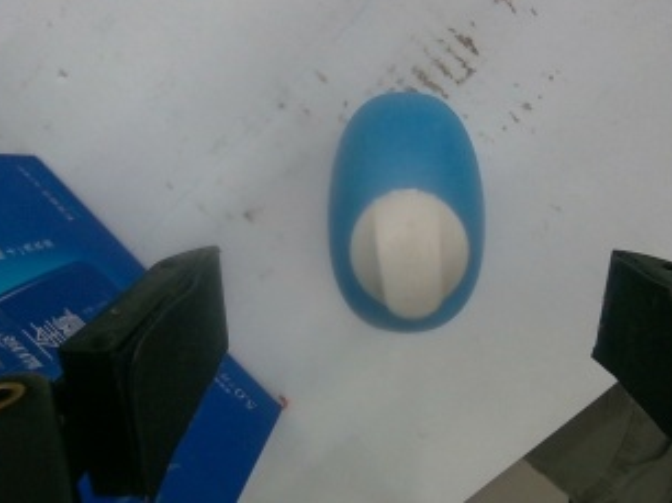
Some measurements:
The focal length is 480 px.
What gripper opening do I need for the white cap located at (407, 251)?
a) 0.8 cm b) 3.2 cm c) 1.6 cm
b)
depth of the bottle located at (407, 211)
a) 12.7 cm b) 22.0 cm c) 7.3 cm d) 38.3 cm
a)
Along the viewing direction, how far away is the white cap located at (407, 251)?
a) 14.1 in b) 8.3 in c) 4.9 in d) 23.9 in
c)
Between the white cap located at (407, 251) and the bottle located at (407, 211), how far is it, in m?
0.011 m.
